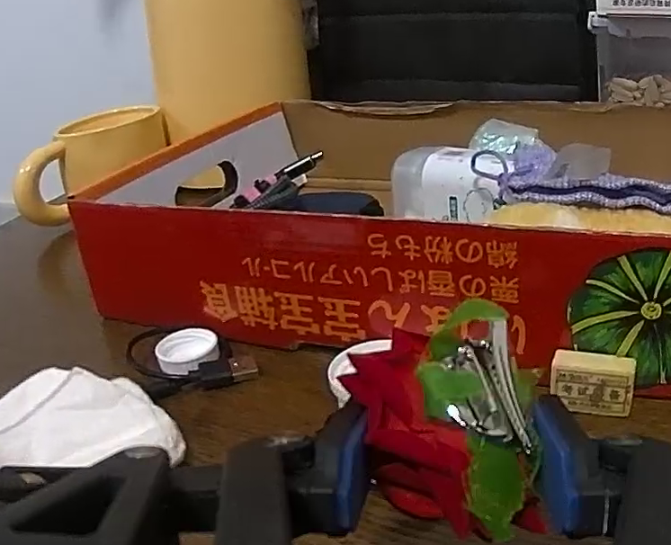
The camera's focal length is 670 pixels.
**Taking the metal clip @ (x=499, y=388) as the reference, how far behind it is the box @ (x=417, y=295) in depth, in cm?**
13.4 cm.

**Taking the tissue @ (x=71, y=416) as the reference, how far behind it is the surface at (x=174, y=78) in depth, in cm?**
31.4 cm.

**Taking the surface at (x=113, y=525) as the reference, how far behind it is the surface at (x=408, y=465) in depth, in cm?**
5.3 cm.

